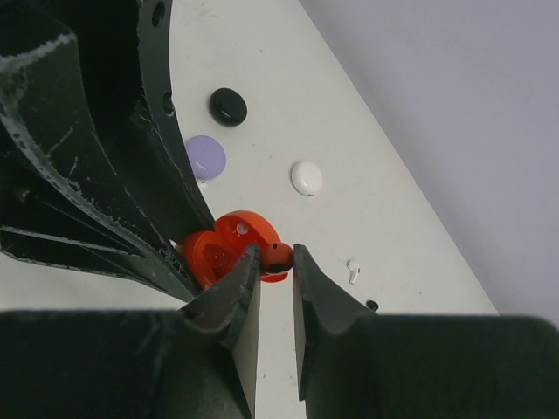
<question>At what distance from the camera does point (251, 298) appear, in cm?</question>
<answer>9.1 centimeters</answer>
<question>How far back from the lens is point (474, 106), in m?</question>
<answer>0.563 meters</answer>
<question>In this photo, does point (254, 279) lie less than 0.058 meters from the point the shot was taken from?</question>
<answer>no</answer>
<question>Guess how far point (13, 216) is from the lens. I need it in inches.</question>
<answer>4.6 inches</answer>
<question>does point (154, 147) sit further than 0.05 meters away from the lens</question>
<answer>yes</answer>
